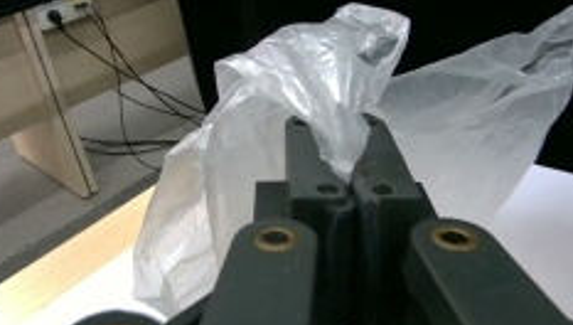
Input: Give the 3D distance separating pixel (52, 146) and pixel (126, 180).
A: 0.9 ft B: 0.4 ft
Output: A: 0.9 ft
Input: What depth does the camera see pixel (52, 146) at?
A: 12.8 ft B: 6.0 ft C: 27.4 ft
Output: B: 6.0 ft
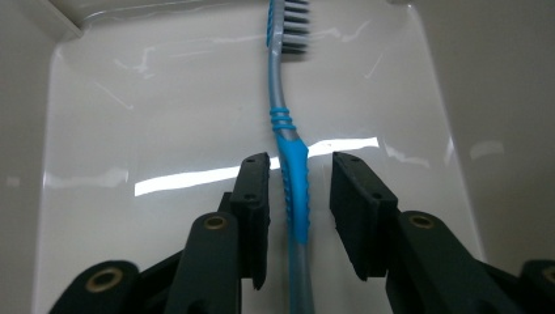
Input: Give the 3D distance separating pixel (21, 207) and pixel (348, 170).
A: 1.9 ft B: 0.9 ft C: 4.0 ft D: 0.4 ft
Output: D: 0.4 ft
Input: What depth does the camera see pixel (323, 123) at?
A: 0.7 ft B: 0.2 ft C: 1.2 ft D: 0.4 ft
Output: D: 0.4 ft
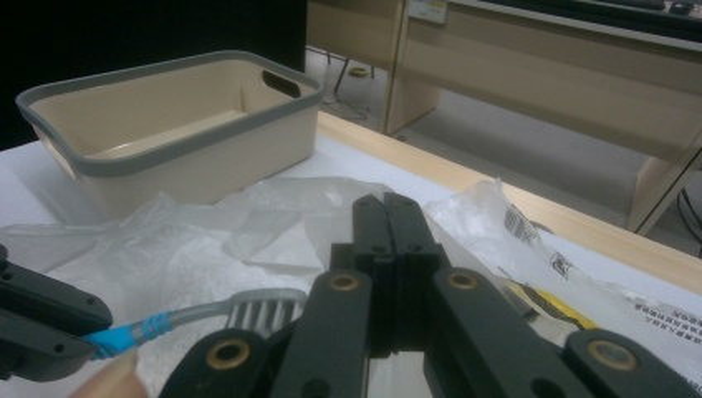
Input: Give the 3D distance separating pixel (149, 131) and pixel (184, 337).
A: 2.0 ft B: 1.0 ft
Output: B: 1.0 ft
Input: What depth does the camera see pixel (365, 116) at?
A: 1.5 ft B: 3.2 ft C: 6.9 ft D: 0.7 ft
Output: C: 6.9 ft
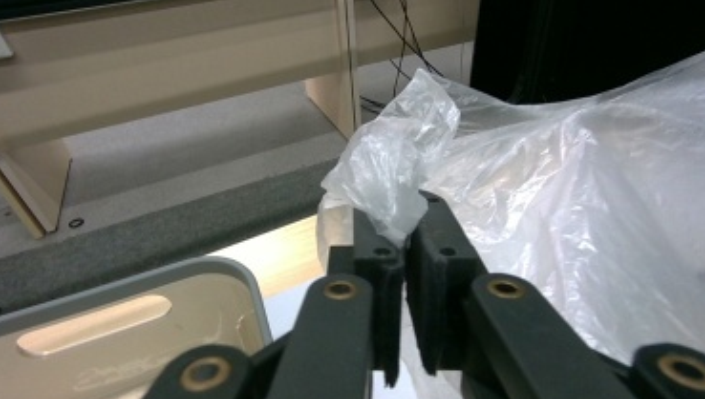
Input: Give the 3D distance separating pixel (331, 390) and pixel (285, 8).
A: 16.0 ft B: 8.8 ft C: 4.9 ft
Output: C: 4.9 ft
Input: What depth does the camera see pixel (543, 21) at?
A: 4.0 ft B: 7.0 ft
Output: A: 4.0 ft
